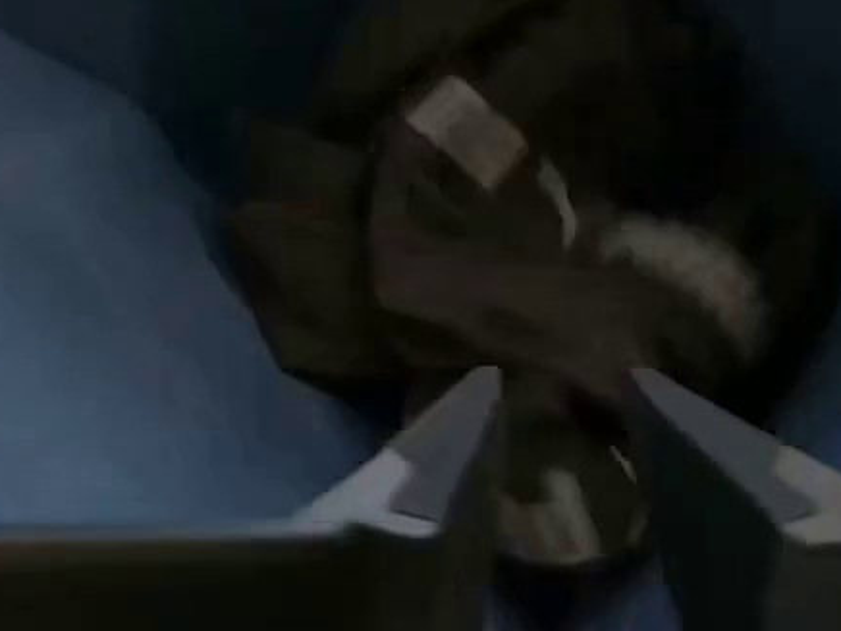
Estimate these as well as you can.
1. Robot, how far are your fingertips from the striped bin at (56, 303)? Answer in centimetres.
Approximately 17.8cm.
